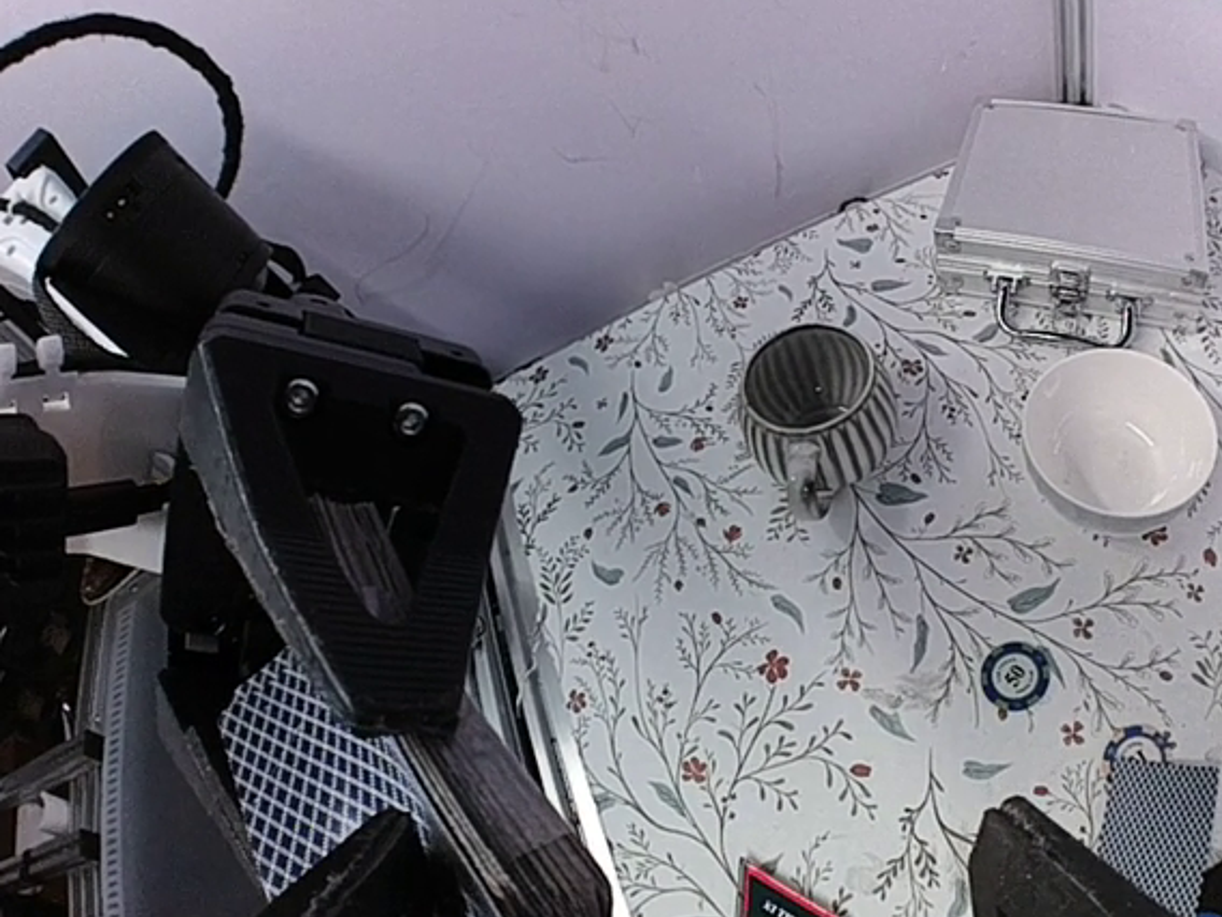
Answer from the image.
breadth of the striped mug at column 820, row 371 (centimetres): 9.4
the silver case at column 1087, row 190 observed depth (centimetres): 47.0
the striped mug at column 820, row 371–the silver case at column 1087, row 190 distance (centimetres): 26.2
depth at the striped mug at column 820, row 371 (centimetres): 46.5
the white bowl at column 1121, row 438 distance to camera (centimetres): 40.3
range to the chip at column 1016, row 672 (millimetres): 372
